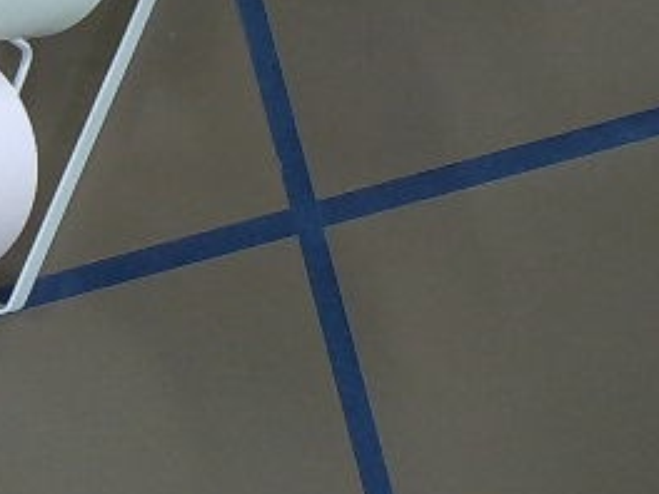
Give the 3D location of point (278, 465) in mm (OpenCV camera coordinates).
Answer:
(-18, 77, 427)

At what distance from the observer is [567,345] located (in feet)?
1.363

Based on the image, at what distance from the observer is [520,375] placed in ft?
1.369

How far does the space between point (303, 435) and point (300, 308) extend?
0.045 metres

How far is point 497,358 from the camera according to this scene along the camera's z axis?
41.8 centimetres

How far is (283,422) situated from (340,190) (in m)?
0.085

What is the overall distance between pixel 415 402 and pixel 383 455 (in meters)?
0.022

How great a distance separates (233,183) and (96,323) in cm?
7.1

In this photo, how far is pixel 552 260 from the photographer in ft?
1.364

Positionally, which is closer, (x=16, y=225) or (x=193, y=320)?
(x=16, y=225)

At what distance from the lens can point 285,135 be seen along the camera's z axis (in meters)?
0.426

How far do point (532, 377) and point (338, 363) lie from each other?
0.228 ft

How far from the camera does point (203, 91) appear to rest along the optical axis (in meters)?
0.429

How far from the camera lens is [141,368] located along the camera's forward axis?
16.99 inches

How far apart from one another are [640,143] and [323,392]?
5.71 inches

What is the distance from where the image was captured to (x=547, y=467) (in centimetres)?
41.7

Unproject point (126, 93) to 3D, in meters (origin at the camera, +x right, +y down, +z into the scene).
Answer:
(-0.076, -0.057, 0.432)

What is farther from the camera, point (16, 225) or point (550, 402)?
point (550, 402)

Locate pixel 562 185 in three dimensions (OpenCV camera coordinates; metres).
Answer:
(0.084, -0.022, 0.415)

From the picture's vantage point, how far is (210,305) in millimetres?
429

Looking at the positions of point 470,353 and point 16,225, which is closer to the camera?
point 16,225
